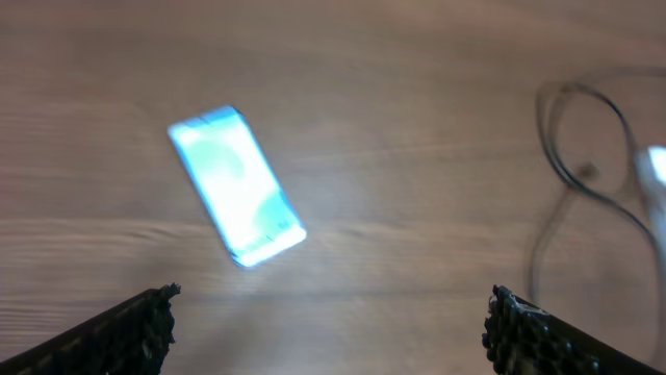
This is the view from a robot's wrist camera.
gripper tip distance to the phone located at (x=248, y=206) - 26.8 centimetres
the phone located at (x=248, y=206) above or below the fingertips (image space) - above
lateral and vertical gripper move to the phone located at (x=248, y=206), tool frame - left: 8.8 centimetres / down: 9.8 centimetres
